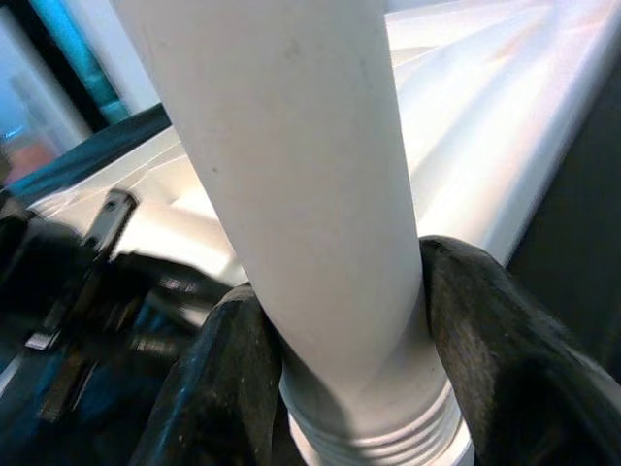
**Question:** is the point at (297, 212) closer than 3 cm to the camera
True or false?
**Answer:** false

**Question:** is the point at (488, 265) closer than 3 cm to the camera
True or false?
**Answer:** false

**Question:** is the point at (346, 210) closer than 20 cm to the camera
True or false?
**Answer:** true

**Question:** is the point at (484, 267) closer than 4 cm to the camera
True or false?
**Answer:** false

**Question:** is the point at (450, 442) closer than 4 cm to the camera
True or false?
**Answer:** false

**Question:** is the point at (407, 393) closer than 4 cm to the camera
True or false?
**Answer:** false

